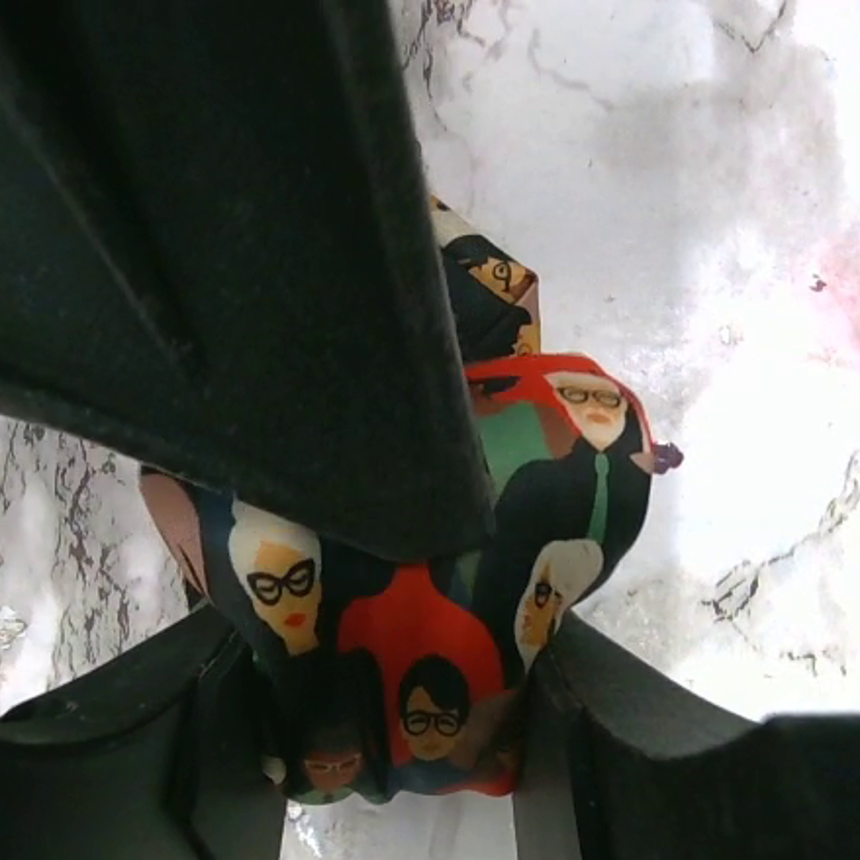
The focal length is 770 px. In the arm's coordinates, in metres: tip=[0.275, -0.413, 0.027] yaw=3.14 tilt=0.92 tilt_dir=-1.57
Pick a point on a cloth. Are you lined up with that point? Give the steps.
Cloth: at (394, 665)
Spot straight below the gripper: (403, 576)
Gap right in the image ≈ 0.002 m
Gap up in the image ≈ -0.008 m
Image right, in the arm's axes = (cos(yaw), sin(yaw)) = (cos(3.14), sin(3.14)) = (-1.000, 0.002)
Image up, in the arm's axes = (-sin(yaw), cos(yaw)) = (-0.002, -1.000)
Move = gap right * image right + gap up * image up = 0.002 * (-1.000, 0.002) + (-0.008) * (-0.002, -1.000) = (-0.002, 0.008) m
Goal = tip + move = (0.275, -0.413) + (-0.002, 0.008) = (0.273, -0.405) m
Distance to move = sqrt((-0.002)^2 + 0.008^2) = 0.008 m
Lined up (within 0.02 m)? 0.008 < 0.02, so yes
